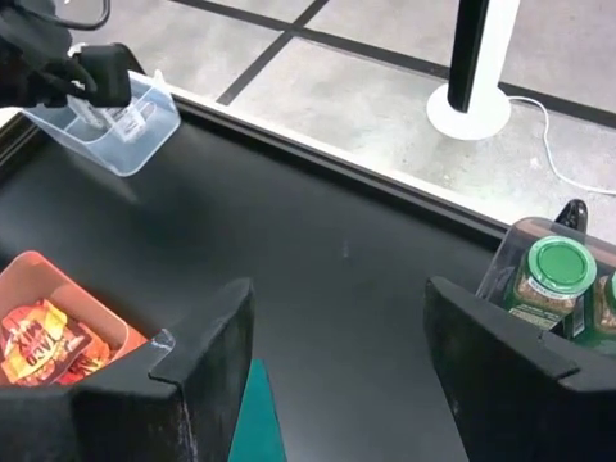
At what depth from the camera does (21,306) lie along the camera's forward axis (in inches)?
18.43

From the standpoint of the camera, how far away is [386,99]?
1.702 meters

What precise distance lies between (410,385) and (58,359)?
34.3 centimetres

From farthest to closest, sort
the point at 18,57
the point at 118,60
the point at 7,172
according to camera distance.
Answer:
the point at 7,172 → the point at 118,60 → the point at 18,57

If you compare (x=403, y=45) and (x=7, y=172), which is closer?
(x=7, y=172)

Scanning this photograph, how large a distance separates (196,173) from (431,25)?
68.44 inches

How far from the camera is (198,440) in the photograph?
0.066 meters

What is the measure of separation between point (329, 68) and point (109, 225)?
1.539 meters

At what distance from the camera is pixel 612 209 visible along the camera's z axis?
1.295 m

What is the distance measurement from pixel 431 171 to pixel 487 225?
110.7 cm

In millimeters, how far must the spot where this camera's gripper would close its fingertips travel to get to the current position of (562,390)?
58

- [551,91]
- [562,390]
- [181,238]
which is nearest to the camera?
[562,390]

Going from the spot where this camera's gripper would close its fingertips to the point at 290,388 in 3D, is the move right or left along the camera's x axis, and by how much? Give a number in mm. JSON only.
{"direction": "left", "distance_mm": 27}

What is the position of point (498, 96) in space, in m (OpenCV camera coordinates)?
(0.719, -0.506, 1.562)

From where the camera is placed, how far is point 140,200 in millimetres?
549

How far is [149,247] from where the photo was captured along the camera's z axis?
509 millimetres

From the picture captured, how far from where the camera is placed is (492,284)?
353mm

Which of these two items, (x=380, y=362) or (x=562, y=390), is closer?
(x=562, y=390)

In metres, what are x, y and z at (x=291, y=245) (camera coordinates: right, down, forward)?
(-0.018, 0.017, 0.474)

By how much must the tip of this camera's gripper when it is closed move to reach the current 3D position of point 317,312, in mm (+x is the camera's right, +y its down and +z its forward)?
(-1, 66, 321)

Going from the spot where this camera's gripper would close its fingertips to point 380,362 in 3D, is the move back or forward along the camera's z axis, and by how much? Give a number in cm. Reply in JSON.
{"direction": "forward", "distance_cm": 28.6}

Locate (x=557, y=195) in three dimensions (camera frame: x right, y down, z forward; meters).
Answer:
(0.816, -0.115, 1.352)

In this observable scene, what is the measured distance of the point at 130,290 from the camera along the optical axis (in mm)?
484

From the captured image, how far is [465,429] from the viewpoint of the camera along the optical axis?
0.278 feet

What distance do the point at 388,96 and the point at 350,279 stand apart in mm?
1427

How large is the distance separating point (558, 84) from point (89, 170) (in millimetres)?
1685
